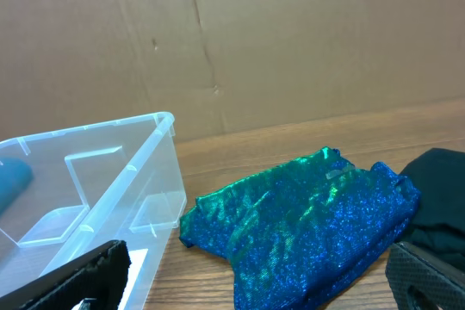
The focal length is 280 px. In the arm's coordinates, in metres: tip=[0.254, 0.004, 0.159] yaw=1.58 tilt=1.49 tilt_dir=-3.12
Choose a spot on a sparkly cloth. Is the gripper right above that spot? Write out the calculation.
Sparkly cloth: at (304, 224)
Going straight down, the gripper lands: below the picture
Error right in the picture ≈ 0.024 m
Error up in the picture ≈ 0.138 m
Picture right, in the arm's axes = (cos(yaw), sin(yaw)) = (cos(1.58), sin(1.58)) = (-0.009, 1.000)
Picture up, in the arm's axes = (-sin(yaw), cos(yaw)) = (-1.000, -0.009)
Move = error right · picture right + error up · picture up = 0.024 · (-0.009, 1.000) + 0.138 · (-1.000, -0.009) = (-0.138, 0.023) m
Target = tip + move = (0.254, 0.004) + (-0.138, 0.023) = (0.116, 0.027) m
Length of the move = √((-0.138)² + 0.023²) = 0.140 m
Lined up (within 0.02 m)? 0.140 ≥ 0.02, so no
